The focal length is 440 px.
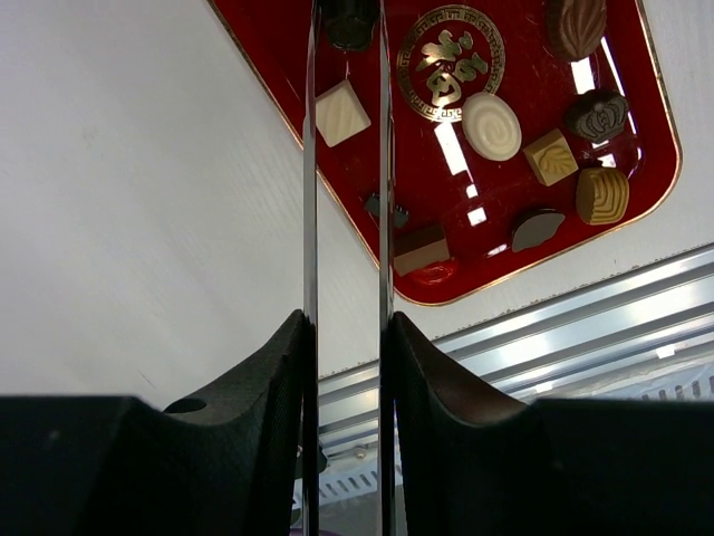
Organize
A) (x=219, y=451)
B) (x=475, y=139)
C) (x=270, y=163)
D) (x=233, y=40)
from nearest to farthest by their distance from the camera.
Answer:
1. (x=219, y=451)
2. (x=233, y=40)
3. (x=475, y=139)
4. (x=270, y=163)

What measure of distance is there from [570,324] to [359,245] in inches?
6.01

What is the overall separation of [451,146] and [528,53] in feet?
0.19

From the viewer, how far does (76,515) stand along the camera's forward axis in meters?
0.03

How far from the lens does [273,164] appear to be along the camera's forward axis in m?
0.26

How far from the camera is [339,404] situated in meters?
0.34

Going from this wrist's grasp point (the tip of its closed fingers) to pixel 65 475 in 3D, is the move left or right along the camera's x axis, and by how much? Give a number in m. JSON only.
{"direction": "left", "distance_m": 0.018}

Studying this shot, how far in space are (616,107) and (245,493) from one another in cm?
23.5

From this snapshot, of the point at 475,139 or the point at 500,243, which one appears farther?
the point at 500,243

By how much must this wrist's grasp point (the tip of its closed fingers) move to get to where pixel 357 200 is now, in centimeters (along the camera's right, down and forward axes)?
(0.3, -5.9, 10.6)

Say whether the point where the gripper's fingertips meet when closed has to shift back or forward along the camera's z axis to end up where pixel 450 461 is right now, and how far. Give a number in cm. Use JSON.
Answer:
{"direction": "back", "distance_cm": 9.3}

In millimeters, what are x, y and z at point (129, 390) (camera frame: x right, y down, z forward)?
(-184, 97, 351)

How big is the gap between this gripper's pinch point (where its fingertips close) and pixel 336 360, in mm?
180

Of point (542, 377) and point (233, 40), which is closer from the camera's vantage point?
point (233, 40)

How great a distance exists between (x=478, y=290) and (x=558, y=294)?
62 millimetres

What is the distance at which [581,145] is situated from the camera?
0.23 meters

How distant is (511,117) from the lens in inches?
8.78

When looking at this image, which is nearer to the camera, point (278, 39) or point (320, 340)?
point (278, 39)

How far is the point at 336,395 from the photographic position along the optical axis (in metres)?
0.34

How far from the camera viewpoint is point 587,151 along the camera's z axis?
0.772 feet

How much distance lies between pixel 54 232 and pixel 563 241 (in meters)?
0.32

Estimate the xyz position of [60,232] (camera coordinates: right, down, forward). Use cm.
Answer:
(-19.7, -2.5, 28.7)

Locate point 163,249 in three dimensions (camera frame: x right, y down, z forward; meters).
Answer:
(-0.128, -0.014, 0.288)

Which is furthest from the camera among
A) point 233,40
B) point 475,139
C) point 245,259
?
point 245,259

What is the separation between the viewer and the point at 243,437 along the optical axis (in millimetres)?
54

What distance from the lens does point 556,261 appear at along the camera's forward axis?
0.27m

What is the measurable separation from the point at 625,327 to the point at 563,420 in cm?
30.7
